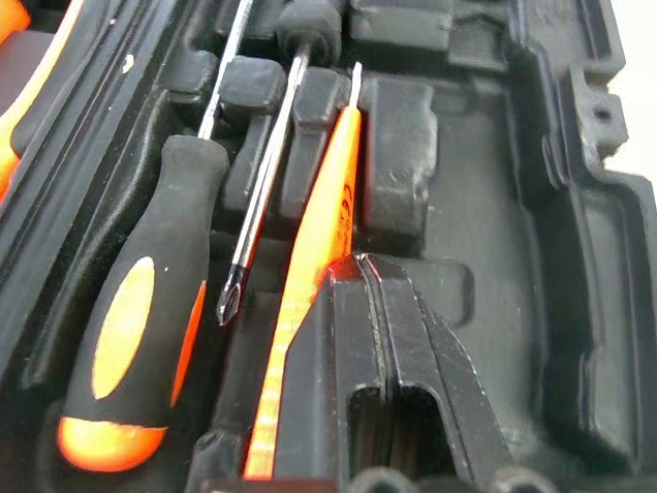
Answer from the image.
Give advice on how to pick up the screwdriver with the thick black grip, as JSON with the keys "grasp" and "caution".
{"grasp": "Close the gripper around the thick handle and lift it straight out of its slot.", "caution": "Avoid pulling on the thin metal shaft or bumping the neighbouring tools."}

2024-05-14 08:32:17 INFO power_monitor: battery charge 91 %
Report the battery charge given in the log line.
91 %

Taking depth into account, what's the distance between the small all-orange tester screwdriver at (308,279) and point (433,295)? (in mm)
36 mm

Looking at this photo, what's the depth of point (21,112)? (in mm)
114 mm

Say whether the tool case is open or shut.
It's open.

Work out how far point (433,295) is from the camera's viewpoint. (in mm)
116 mm

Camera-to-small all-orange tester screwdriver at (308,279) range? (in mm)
110 mm

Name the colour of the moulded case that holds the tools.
The moulded case is black.

